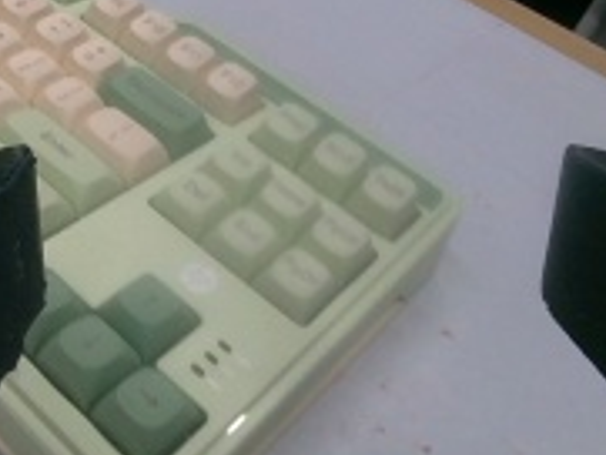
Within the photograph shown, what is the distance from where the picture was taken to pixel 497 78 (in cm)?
39.5

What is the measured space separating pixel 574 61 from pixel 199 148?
0.295 meters

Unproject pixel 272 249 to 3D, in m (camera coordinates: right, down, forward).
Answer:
(-0.009, 0.006, 0.204)

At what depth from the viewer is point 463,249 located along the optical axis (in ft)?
0.927

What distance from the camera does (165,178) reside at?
0.217 m

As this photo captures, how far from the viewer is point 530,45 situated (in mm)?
439

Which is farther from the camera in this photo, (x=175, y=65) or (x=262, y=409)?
(x=175, y=65)

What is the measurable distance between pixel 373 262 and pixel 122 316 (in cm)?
7.7

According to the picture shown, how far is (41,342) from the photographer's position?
0.544ft

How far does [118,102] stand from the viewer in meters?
0.228

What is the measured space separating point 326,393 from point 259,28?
0.205 metres

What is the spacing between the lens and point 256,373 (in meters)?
0.181

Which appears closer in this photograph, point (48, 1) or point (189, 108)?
point (189, 108)

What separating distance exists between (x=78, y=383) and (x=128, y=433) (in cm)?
1.6

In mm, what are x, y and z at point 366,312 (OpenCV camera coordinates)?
(17, 23, 207)

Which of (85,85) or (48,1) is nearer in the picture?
(85,85)

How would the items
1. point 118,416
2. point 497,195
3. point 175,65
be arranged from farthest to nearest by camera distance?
point 497,195, point 175,65, point 118,416

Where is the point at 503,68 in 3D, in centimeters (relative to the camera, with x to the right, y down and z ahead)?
(11.0, -8.8, 40.7)

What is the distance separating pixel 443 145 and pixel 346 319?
15.2 cm

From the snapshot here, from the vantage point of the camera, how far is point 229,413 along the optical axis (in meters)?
0.171

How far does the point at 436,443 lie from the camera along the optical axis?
216 mm

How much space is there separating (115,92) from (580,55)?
0.353m

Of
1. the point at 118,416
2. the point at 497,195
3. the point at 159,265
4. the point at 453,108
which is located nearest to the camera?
the point at 118,416
